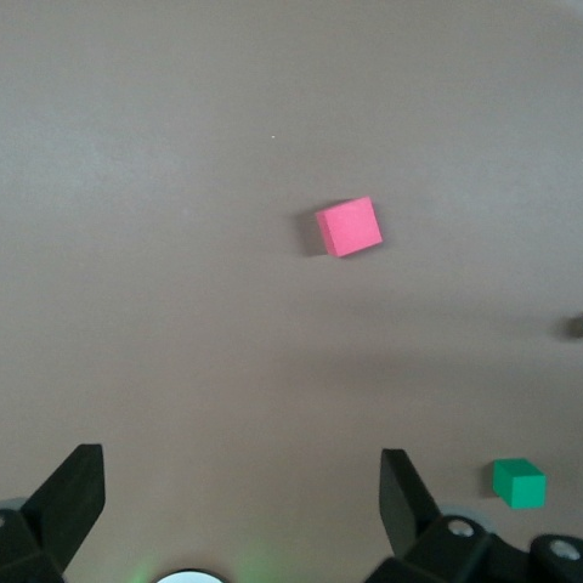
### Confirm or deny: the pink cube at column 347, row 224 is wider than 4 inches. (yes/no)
No.

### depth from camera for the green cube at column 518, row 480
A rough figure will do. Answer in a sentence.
The range from the camera to the green cube at column 518, row 480 is 26 inches.

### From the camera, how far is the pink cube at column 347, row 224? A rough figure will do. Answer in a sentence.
From the lens, the pink cube at column 347, row 224 is about 23 inches away.

